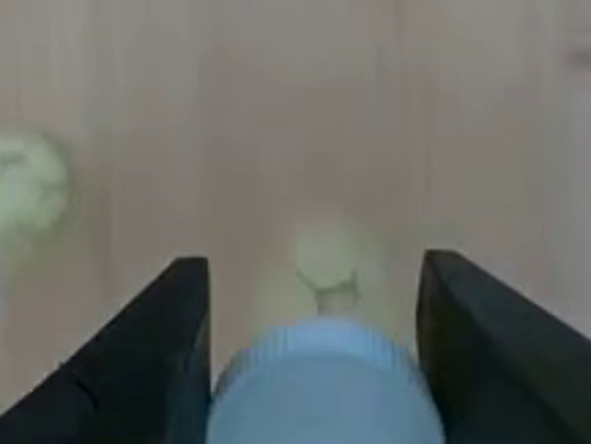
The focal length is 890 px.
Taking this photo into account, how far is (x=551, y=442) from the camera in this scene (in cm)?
7.1

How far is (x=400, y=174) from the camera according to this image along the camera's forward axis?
167 millimetres

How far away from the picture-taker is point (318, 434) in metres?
0.09

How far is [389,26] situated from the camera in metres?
0.16

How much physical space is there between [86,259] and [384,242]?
57 mm

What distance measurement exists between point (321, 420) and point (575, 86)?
0.476 ft

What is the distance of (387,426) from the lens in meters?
0.09

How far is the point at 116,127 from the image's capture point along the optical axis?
6.52 inches

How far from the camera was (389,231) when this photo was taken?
0.556ft

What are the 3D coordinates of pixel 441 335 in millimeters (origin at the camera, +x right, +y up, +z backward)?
(15, -11, -93)

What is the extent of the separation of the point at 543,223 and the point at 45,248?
9.5 centimetres

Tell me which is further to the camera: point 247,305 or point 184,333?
point 247,305

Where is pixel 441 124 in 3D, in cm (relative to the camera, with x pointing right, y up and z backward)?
(2.7, 1.8, -16.5)

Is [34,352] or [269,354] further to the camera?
[34,352]

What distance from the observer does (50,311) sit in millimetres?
173

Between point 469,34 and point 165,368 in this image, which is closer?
point 165,368

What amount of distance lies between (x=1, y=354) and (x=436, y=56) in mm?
102

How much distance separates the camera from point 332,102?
0.16 meters

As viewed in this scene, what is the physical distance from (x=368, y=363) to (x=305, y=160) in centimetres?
8.0

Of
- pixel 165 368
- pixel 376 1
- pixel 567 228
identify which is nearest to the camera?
pixel 165 368

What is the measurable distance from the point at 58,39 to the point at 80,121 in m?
0.02

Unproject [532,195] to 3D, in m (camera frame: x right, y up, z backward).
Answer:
(0.044, 0.005, -0.169)

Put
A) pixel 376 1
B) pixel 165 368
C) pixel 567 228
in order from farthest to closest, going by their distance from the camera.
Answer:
pixel 567 228, pixel 376 1, pixel 165 368
